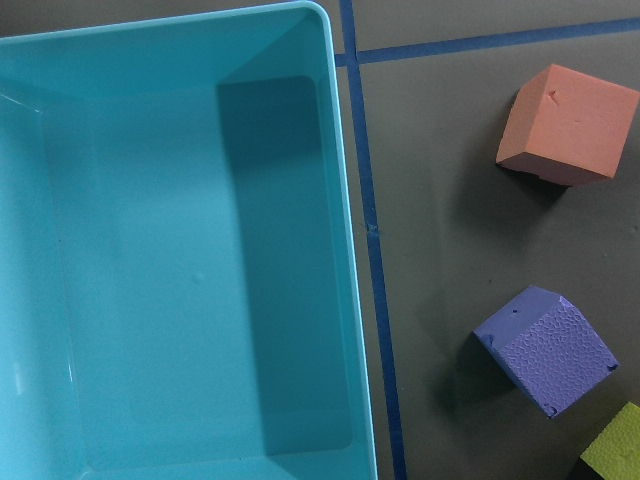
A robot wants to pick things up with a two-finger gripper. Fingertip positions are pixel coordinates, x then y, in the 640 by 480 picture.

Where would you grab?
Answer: [[493, 383], [583, 310]]

